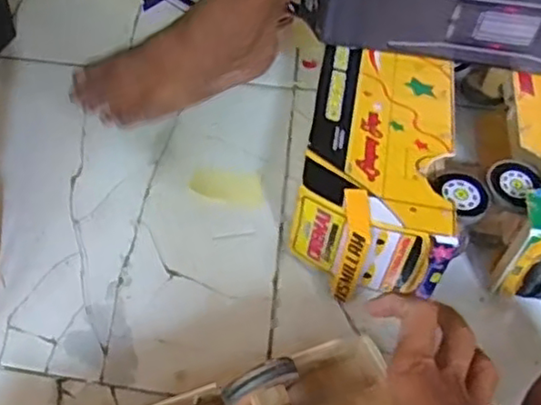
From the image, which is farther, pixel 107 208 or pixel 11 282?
pixel 107 208

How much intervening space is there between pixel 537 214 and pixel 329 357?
231 millimetres

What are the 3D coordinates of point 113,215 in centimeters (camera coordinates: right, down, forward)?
(-16.8, 1.4, 68.0)

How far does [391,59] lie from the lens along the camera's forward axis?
69.5cm

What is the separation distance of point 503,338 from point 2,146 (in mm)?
559

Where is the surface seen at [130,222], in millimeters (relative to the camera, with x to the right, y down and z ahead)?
(-148, 22, 677)

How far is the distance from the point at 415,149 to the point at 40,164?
1.316 ft

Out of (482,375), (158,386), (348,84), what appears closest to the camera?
(482,375)

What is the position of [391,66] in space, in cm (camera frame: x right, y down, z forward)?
(12.3, -14.2, 69.1)

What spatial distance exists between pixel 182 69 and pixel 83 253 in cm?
21.6

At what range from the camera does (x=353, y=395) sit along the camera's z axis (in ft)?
1.575

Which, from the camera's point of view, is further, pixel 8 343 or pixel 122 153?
pixel 122 153

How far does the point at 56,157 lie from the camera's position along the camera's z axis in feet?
2.354

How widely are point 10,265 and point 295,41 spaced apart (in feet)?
1.515

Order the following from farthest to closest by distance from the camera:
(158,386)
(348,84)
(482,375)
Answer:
(348,84), (158,386), (482,375)

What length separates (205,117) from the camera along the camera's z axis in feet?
2.517

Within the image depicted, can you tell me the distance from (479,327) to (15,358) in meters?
0.434

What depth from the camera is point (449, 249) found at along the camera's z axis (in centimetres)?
56.7

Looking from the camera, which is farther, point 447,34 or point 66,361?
point 447,34

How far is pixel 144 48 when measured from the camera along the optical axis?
66.8 cm

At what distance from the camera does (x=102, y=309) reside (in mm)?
619

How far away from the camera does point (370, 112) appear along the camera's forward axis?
651 millimetres

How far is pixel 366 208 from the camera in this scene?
1.887 feet
